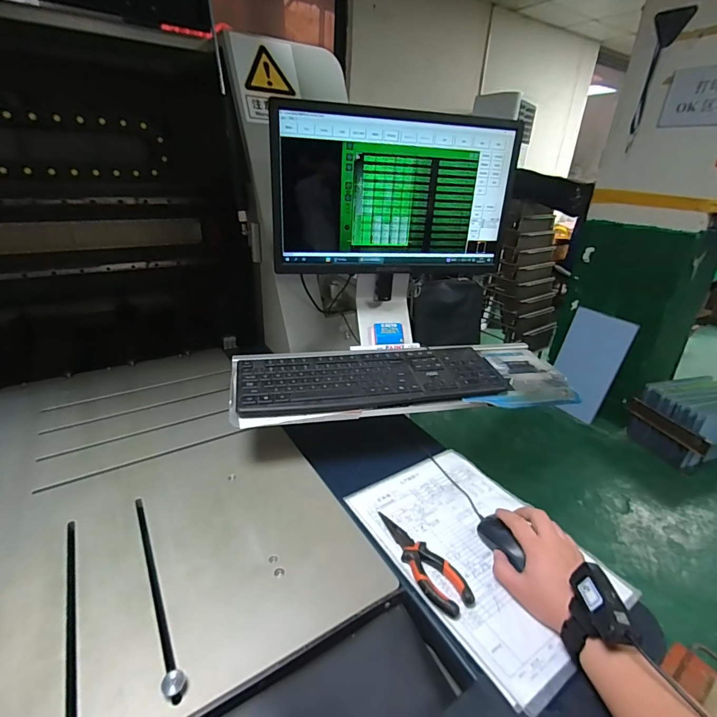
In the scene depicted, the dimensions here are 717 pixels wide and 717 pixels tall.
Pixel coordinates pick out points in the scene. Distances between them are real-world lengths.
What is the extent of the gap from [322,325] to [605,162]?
2.015 m

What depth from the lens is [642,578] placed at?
57.87 inches

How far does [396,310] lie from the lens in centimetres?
84.2

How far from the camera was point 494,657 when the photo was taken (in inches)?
15.96

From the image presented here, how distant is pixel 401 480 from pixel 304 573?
21.7 centimetres

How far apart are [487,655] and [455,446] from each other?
1758mm

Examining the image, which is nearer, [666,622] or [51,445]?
[51,445]

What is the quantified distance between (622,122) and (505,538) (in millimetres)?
2313

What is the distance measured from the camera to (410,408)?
0.637m

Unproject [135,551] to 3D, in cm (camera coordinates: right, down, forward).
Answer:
(-27.0, 23.3, 48.6)

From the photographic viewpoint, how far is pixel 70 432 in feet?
2.298

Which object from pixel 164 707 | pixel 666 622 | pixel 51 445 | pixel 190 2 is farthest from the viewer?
pixel 666 622

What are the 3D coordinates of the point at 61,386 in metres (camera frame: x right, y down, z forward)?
(-0.603, 0.056, 0.814)

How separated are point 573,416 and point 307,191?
2.148m

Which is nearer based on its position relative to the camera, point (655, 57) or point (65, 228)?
point (65, 228)

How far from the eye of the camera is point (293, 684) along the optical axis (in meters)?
0.391

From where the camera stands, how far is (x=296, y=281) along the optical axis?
941 mm

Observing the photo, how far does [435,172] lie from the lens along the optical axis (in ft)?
2.300

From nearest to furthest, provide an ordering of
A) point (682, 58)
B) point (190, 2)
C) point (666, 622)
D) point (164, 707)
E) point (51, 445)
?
point (164, 707) < point (51, 445) < point (190, 2) < point (666, 622) < point (682, 58)

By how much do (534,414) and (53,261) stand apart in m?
2.157

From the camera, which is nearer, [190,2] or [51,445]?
[51,445]

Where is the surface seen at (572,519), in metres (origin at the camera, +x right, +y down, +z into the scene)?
(0.892, 0.670, 1.674)

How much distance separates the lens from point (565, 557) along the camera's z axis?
17.56 inches
